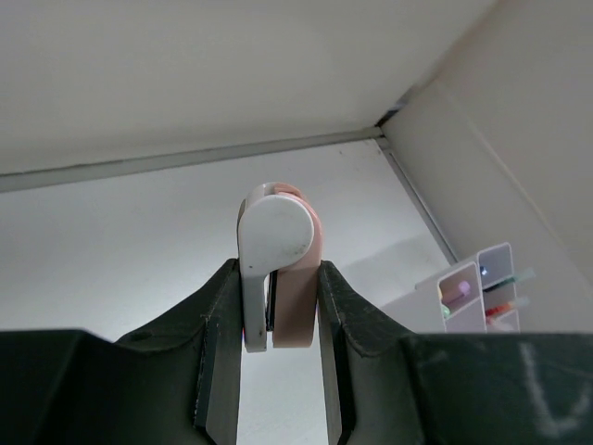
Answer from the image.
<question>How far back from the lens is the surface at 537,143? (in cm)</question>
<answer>61.5 centimetres</answer>
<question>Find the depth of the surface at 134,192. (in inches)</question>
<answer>18.4 inches</answer>
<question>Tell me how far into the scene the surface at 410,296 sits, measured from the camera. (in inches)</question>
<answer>19.4 inches</answer>
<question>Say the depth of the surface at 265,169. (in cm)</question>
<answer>58.4 centimetres</answer>
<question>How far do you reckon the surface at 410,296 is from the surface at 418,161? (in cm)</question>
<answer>39.3 centimetres</answer>
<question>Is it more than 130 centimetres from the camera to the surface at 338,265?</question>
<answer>No</answer>
